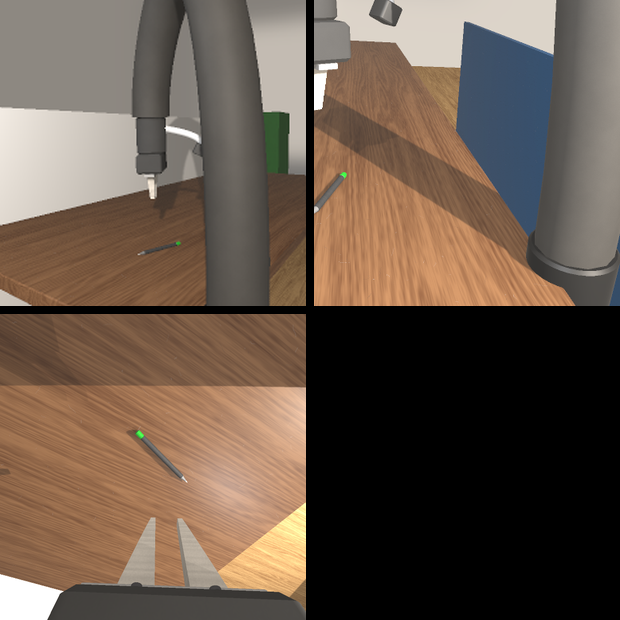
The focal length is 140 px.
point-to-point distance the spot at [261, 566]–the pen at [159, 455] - 74 inches
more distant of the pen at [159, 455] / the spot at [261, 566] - the spot at [261, 566]
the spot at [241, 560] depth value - 53 inches
